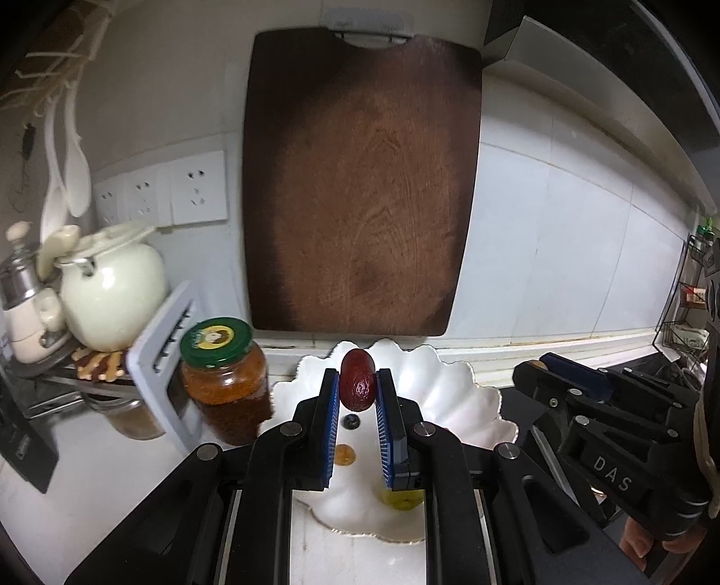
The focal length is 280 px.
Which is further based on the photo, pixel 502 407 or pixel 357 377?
pixel 502 407

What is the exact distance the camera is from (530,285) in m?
0.38

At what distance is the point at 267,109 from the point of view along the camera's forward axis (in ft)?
0.76

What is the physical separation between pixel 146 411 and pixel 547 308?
63.2 centimetres

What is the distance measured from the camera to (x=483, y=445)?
279 millimetres

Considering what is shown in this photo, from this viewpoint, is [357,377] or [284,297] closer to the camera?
[357,377]

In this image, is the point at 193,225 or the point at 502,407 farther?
the point at 502,407

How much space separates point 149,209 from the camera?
0.29 m

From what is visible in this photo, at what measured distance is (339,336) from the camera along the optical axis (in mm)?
405

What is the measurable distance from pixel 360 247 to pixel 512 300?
10.47 inches

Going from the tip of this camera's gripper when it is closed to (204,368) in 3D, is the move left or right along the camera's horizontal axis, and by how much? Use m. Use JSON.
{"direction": "left", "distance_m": 0.143}

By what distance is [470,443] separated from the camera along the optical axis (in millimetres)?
293

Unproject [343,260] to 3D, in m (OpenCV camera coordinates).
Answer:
(-0.015, -0.052, 0.320)

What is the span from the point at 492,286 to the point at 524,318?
0.343 feet

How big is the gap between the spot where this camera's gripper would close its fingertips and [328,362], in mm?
246

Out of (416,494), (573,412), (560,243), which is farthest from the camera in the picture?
(560,243)

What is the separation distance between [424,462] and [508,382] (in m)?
0.44

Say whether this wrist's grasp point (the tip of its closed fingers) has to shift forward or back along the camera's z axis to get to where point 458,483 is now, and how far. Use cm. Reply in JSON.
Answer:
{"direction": "back", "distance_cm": 8.0}

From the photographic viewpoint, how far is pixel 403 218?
0.30 meters

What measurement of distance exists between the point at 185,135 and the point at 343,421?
1.385 feet

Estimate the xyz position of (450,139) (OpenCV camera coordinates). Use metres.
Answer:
(0.105, -0.185, 0.255)

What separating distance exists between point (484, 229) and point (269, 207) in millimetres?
277

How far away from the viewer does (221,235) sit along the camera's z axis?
0.32m

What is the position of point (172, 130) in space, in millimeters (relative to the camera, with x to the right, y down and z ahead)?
(-238, -226, 244)

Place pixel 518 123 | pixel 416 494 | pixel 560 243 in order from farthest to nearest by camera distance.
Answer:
pixel 560 243, pixel 518 123, pixel 416 494

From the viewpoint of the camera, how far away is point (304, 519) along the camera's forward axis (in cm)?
22.2

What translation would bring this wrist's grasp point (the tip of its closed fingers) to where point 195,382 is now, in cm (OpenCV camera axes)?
(-16.2, 4.2, 10.7)
